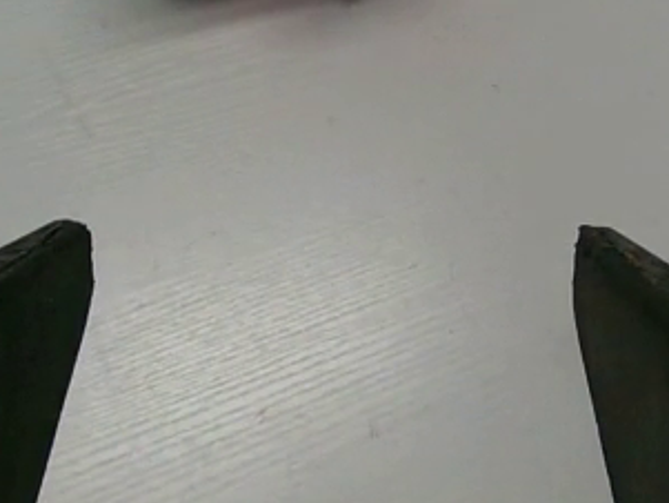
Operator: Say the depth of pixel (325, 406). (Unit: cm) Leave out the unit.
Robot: 38.9
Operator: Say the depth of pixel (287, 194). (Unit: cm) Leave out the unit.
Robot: 42.0
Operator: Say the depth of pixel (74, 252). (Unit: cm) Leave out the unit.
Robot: 14.6
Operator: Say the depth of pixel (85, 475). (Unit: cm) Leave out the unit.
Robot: 37.0
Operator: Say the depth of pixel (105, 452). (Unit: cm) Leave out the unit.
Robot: 37.3
